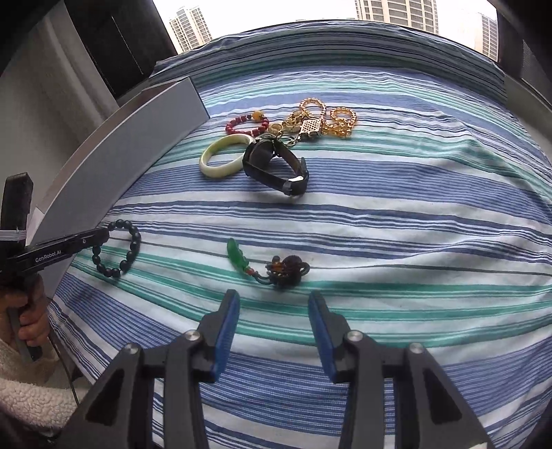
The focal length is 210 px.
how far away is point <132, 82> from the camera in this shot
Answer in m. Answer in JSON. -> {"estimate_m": 0.64}
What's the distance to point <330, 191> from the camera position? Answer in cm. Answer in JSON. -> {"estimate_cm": 19}
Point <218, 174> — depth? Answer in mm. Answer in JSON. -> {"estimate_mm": 238}
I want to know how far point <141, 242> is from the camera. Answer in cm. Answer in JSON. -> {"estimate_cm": 22}
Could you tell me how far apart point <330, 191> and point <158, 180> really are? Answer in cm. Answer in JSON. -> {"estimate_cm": 25}
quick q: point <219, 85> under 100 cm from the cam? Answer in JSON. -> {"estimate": true}
